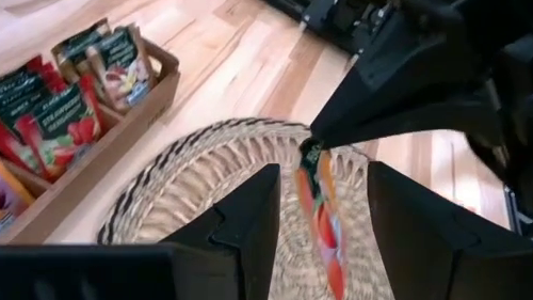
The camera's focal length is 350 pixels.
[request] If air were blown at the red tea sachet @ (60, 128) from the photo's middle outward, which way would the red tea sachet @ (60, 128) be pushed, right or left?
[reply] Left.
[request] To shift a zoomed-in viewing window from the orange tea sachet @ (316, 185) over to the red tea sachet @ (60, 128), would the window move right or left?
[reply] Left.
